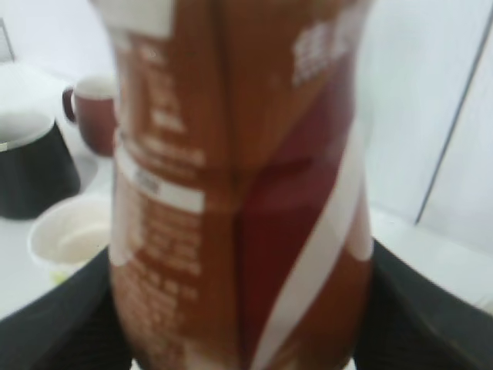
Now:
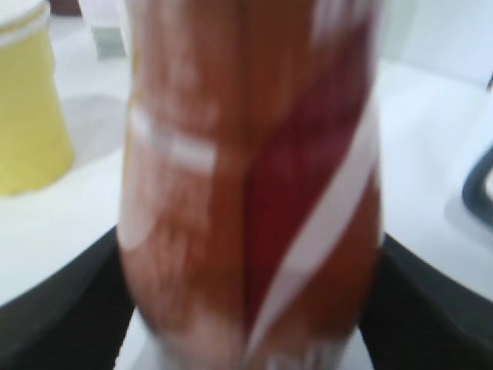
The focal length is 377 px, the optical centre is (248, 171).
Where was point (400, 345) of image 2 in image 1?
on the gripper
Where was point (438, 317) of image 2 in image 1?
on the gripper
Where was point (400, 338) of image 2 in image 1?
on the gripper
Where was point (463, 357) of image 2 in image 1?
on the gripper
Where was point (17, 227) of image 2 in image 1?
hidden
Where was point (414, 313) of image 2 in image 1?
on the gripper
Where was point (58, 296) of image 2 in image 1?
on the gripper
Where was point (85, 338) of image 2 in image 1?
on the gripper
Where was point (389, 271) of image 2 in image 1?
on the gripper
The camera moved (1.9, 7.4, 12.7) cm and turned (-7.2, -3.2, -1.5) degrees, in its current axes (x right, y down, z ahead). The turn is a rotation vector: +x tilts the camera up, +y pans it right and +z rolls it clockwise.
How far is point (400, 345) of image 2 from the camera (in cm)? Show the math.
Same point in image 1: it moves with the camera, so can't triangulate
Estimated depth ~ 8.6 cm
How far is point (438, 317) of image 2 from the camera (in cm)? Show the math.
Same point in image 1: it moves with the camera, so can't triangulate
Estimated depth ~ 7.0 cm
